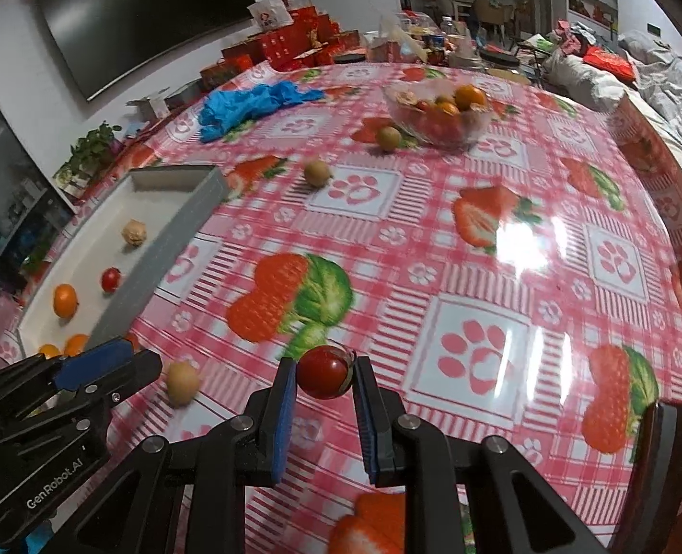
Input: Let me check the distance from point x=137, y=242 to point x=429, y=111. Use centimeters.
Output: approx. 33 cm
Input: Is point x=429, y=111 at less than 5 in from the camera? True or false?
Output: false
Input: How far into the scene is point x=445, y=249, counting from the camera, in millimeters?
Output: approx. 207 mm
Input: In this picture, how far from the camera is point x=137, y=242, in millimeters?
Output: approx. 261 mm
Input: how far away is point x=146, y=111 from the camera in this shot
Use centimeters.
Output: approx. 138 cm
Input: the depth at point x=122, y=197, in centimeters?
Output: approx. 34 cm
